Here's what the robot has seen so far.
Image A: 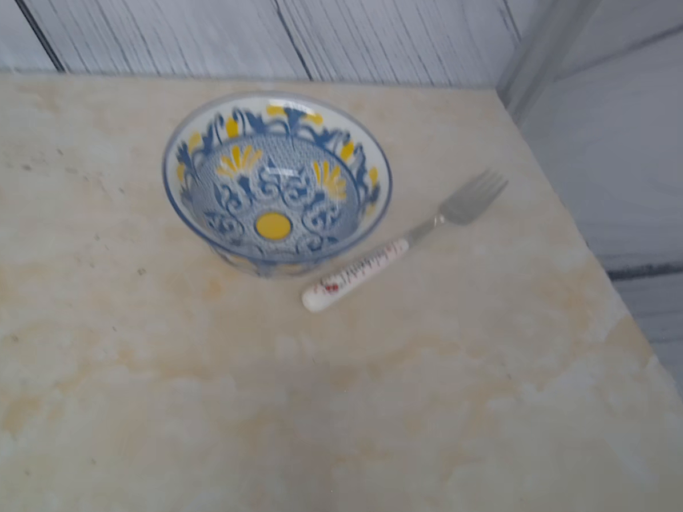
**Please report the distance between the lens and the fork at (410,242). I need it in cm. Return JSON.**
{"answer_cm": 26.2}

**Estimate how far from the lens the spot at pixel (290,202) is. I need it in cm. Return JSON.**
{"answer_cm": 23.7}

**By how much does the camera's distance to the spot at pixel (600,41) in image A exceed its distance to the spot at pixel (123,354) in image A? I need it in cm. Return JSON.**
{"answer_cm": 20.1}

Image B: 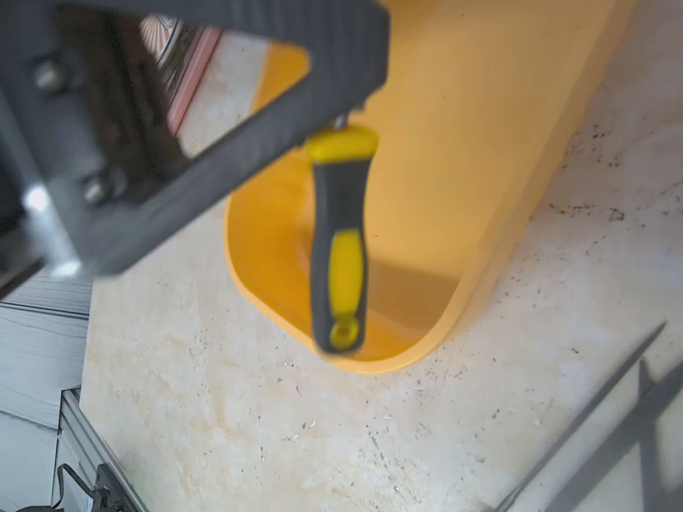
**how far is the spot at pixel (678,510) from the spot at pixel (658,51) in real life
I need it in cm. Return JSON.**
{"answer_cm": 16.9}

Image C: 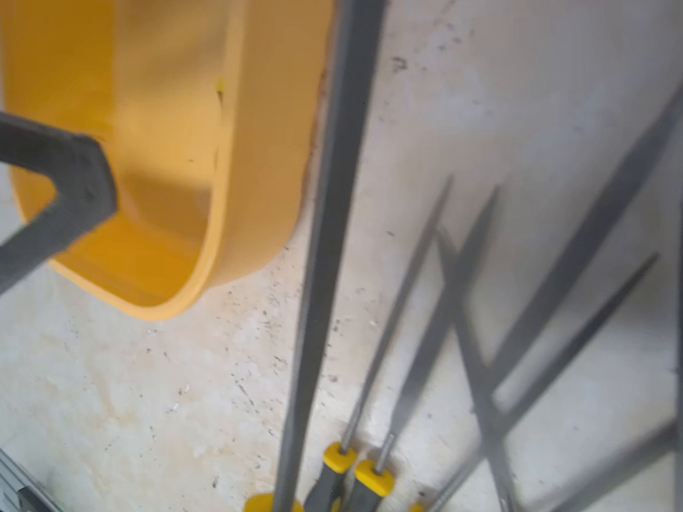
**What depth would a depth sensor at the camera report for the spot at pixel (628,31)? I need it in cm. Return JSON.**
{"answer_cm": 12.7}

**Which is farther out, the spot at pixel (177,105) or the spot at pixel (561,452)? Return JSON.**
{"answer": "spot at pixel (177,105)"}

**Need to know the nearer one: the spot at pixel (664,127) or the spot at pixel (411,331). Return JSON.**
{"answer": "spot at pixel (664,127)"}

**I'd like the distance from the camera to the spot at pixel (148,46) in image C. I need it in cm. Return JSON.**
{"answer_cm": 21.4}

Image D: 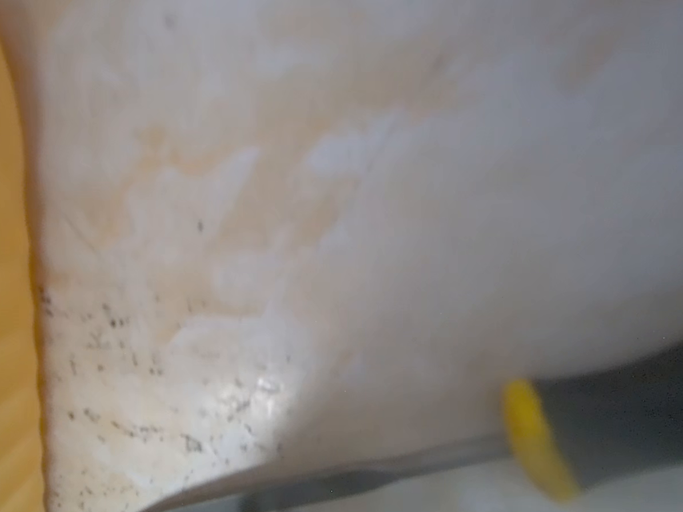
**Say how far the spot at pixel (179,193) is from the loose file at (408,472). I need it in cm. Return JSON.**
{"answer_cm": 6.8}

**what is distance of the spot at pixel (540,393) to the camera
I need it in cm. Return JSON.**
{"answer_cm": 6.8}

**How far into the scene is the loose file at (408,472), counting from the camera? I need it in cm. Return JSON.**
{"answer_cm": 7.8}

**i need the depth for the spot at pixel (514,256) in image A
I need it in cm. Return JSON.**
{"answer_cm": 28.0}

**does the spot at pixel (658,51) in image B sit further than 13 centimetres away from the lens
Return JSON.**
{"answer": true}

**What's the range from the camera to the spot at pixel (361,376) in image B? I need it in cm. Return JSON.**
{"answer_cm": 25.2}

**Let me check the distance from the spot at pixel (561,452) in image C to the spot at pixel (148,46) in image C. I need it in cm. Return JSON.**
{"answer_cm": 26.2}

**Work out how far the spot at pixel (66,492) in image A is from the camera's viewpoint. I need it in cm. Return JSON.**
{"answer_cm": 13.4}

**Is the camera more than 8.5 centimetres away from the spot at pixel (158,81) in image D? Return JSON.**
{"answer": false}

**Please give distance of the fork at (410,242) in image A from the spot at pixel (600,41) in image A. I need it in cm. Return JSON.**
{"answer_cm": 24.6}

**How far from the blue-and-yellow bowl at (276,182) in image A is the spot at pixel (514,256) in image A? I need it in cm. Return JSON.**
{"answer_cm": 16.2}

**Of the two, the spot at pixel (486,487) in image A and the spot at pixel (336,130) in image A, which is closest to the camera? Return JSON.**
{"answer": "spot at pixel (486,487) in image A"}

